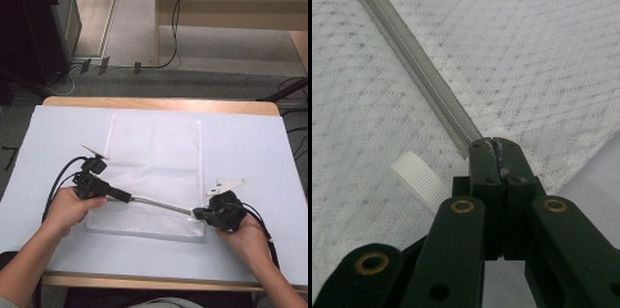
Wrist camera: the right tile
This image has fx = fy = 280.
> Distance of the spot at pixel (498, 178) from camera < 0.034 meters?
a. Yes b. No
b
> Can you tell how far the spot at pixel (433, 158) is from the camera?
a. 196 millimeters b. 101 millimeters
b
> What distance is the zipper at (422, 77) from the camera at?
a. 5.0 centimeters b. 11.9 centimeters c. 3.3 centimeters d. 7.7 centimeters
b
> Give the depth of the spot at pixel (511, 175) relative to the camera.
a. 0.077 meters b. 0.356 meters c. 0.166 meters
a
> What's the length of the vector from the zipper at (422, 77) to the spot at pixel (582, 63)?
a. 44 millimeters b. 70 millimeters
b
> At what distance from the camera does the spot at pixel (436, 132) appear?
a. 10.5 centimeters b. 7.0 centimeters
a
